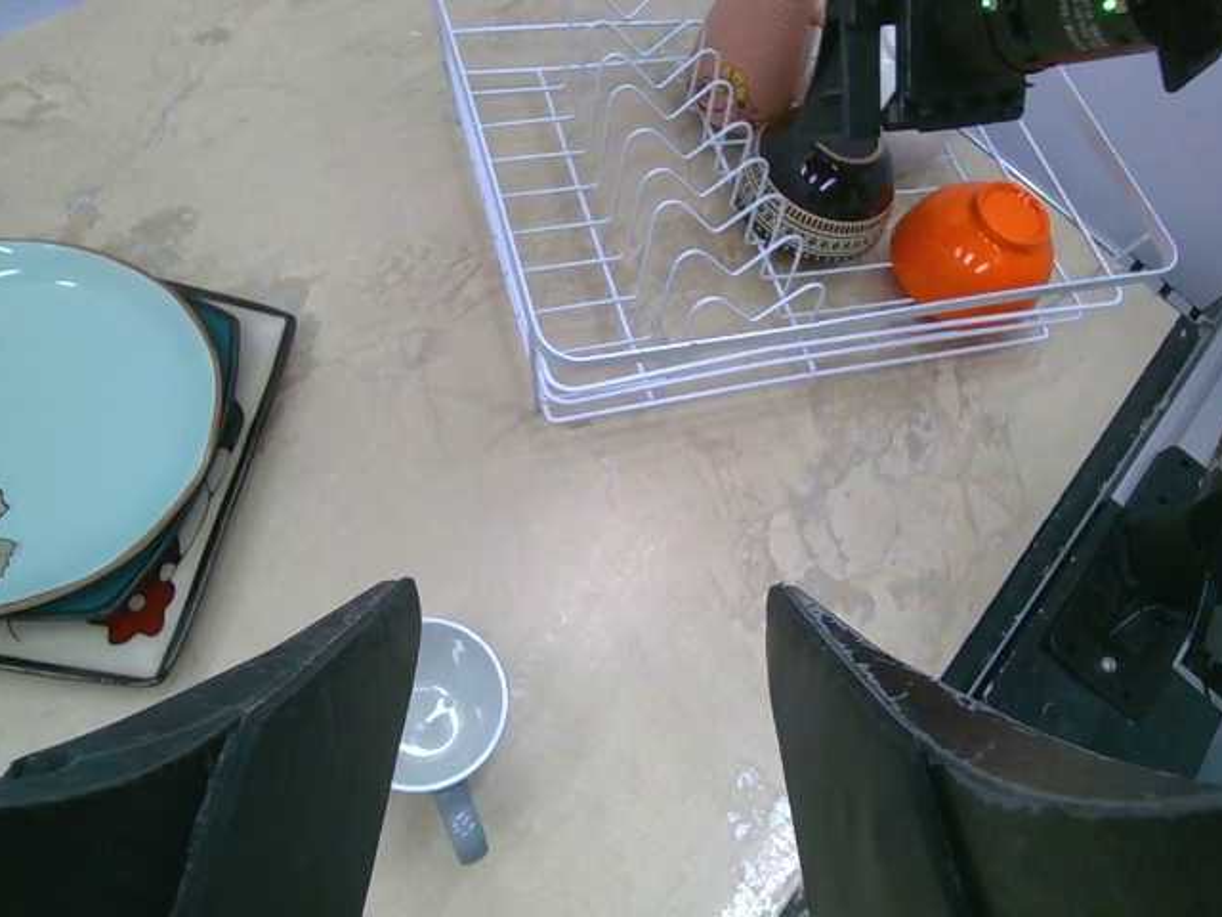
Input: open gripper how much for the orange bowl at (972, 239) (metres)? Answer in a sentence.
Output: A grasp on the orange bowl at (972, 239) requires a jaw opening of about 0.073 metres.
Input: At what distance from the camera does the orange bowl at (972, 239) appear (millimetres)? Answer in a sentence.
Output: Seen from the camera, the orange bowl at (972, 239) lies at a depth of 522 millimetres.
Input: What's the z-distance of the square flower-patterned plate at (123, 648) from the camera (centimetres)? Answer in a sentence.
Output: The square flower-patterned plate at (123, 648) lies at roughly 37.9 centimetres from the camera.
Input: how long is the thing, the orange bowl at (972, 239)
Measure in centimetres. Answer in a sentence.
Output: The physical length of the orange bowl at (972, 239) comes to roughly 10.4 centimetres.
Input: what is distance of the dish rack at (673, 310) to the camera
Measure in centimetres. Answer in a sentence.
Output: The estimated depth of the dish rack at (673, 310) from the camera is 54.4 centimetres.
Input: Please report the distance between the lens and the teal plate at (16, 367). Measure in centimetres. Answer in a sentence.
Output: The range from the camera to the teal plate at (16, 367) is 40.4 centimetres.
